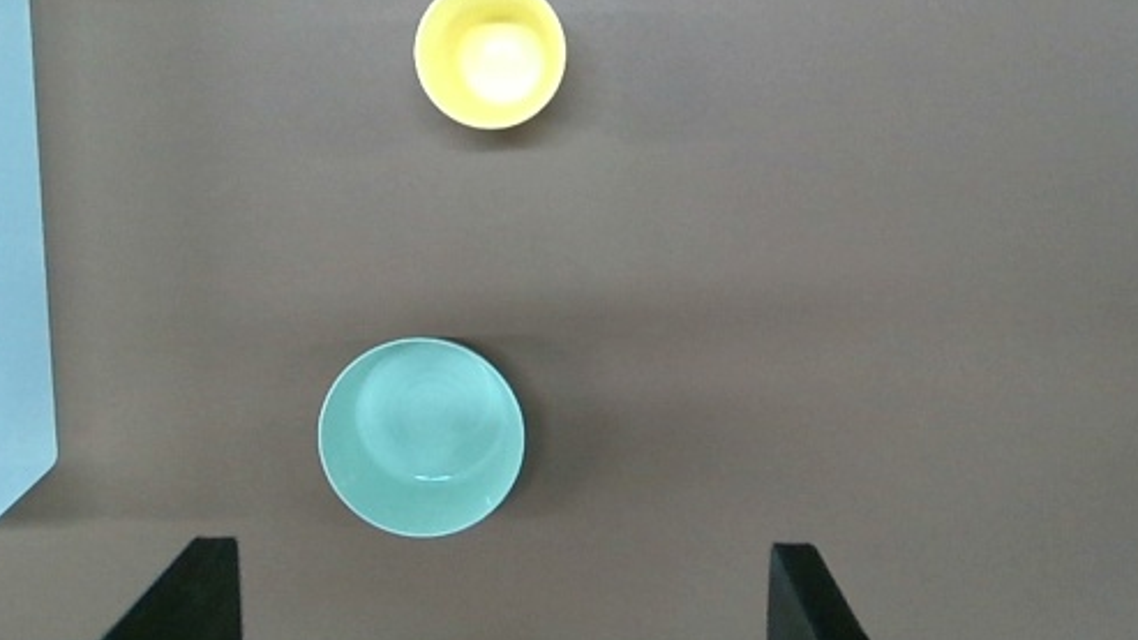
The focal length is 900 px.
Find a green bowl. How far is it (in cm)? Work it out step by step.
Pixel: (423, 417)
Edge pixels: (319, 437), (522, 437)
Apparent size = 522 - 319 = 203 px
Actual size ≈ 12.3 cm
Depth = focal length * actual size / apparent size = 900 * 12.3 / 203 = 54.5 cm
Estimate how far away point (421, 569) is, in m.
0.579
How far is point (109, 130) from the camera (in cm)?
54.0
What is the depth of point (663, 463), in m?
0.571
